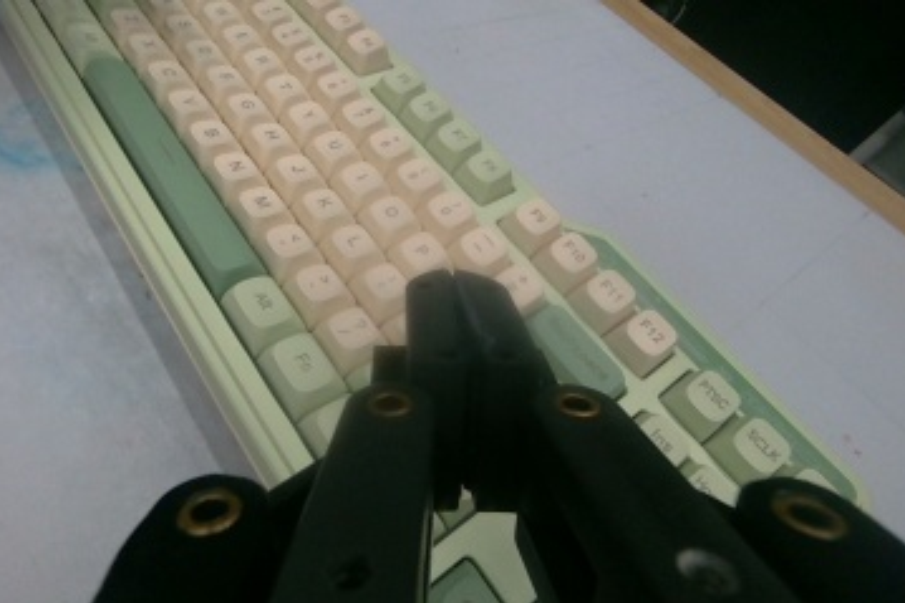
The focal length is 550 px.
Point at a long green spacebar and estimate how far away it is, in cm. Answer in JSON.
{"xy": [218, 245], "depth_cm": 17.3}
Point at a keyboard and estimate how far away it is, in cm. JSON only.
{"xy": [303, 182], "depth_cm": 19.5}
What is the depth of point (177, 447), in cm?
16.2
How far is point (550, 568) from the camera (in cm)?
6.8
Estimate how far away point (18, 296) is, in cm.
17.7
